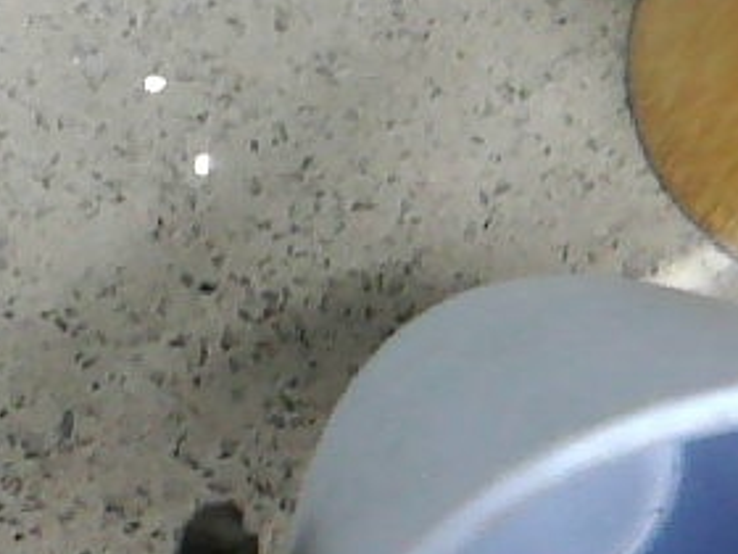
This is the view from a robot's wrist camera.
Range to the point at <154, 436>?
Its depth is about 9.0 in.
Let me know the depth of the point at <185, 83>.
Around 9.6 in.
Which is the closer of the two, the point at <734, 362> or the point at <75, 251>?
The point at <734, 362> is in front.
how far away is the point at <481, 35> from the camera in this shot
Depth: 9.8 in.
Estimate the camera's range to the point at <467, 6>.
Its depth is about 9.9 in.
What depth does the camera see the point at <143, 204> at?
Roughly 9.3 in from the viewpoint.
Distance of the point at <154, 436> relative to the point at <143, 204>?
Approximately 1.7 in.
